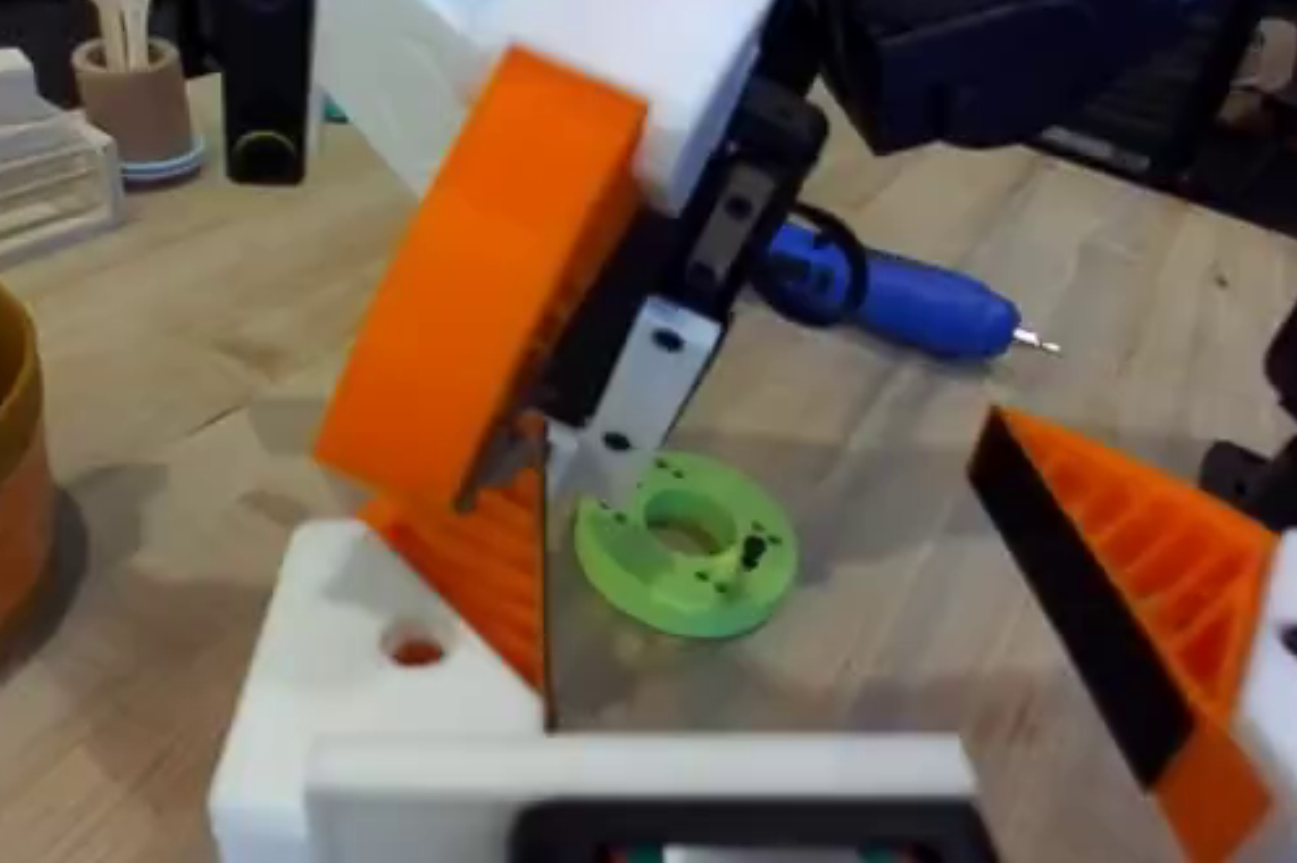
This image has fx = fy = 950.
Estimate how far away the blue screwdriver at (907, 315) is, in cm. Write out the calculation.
True size ≈ 4.6 cm
Edges: (900, 345), (921, 264)
Size in pixels = √((921 − 900)² + (345 − 264)²) = 84 px
Distance = focal length × true size ÷ size in pixels = 950 × 4.6 ÷ 84 = 52.0 cm
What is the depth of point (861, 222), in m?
0.67
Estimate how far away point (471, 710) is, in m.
0.09
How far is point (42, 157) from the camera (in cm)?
49.0
